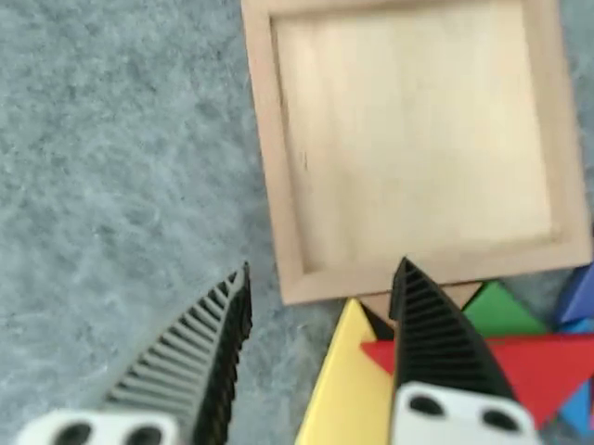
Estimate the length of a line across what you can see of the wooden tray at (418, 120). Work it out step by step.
Actual size ≈ 10.4 cm
Edge pixels: (261, 152), (573, 112)
Size in the image = √((573 − 261)² + (152 − 112)²) = 315 px
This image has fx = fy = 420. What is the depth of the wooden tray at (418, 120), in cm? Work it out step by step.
Depth = focal length × actual size / size in the image = 420 × 10.4 / 315 = 13.9 cm
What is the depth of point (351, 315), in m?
0.149
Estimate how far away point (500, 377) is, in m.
0.081
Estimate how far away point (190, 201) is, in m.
0.150
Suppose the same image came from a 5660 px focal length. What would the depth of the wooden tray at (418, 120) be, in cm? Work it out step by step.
Depth = focal length × actual size / size in the image = 5660 × 10.4 / 315 = 186.9 cm
